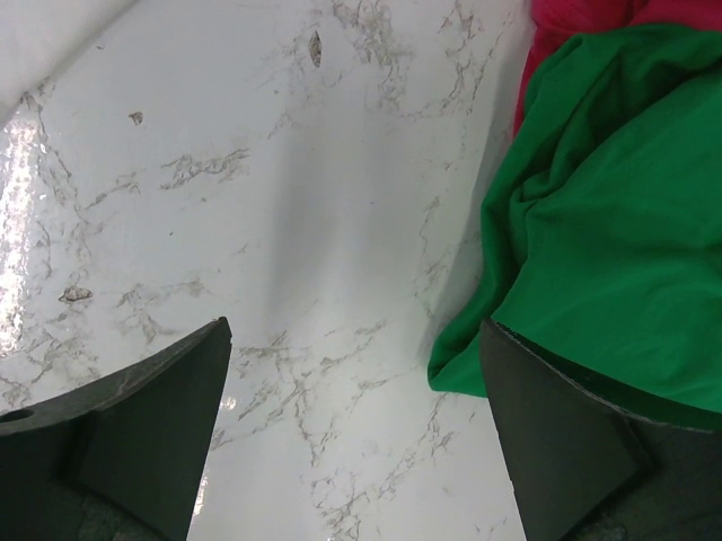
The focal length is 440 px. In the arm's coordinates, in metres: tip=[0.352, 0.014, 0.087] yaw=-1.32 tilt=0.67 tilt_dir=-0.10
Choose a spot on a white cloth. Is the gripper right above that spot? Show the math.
White cloth: at (43, 33)
Spot straight below the gripper: (313, 278)
Offset right in the picture ~ -0.101 m
Offset up in the picture ~ 0.104 m
Picture right, in the arm's axes = (cos(yaw), sin(yaw)) = (cos(-1.32), sin(-1.32)) = (0.248, -0.969)
Picture up, in the arm's axes = (-sin(yaw), cos(yaw)) = (0.969, 0.248)
Move = offset right * picture right + offset up * picture up = -0.101 * (0.248, -0.969) + 0.104 * (0.969, 0.248) = (0.076, 0.124) m
Target = tip + move = (0.352, 0.014) + (0.076, 0.124) = (0.428, 0.138) m
Distance to move = sqrt(0.076**2 + 0.124**2) = 0.145 m
Lined up (within 0.02 m)? 0.145 >= 0.02, so no
